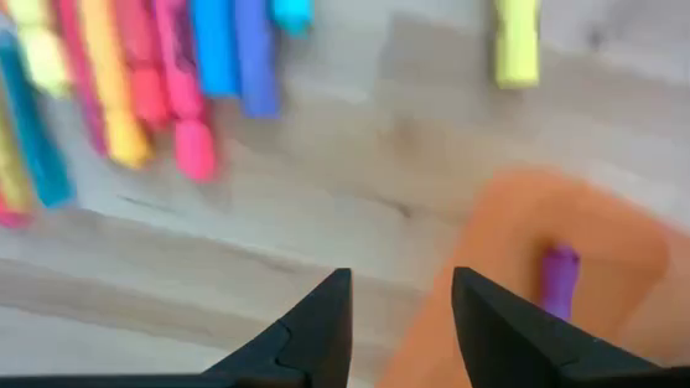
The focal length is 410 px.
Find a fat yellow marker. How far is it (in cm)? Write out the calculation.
Pixel: (128, 141)
Edges: (97, 87), (128, 79)
Apparent span = sqrt((128 - 97)^2 + (87 - 79)^2) = 32 px
True span: about 1.5 cm
Distance from the camera = focal length * true span / apparent span = 410 * 1.5 / 32 = 19.2 cm
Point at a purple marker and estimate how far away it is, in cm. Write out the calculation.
Pixel: (563, 260)
Edges: (542, 280), (575, 283)
Apparent span = sqrt((575 - 542)^2 + (283 - 280)^2) = 33 px
True span: about 1.7 cm
Distance from the camera = focal length * true span / apparent span = 410 * 1.7 / 33 = 21.1 cm
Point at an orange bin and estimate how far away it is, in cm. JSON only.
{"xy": [673, 299], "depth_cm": 21.8}
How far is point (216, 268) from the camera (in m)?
0.229
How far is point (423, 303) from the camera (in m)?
0.228
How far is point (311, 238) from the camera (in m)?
0.220
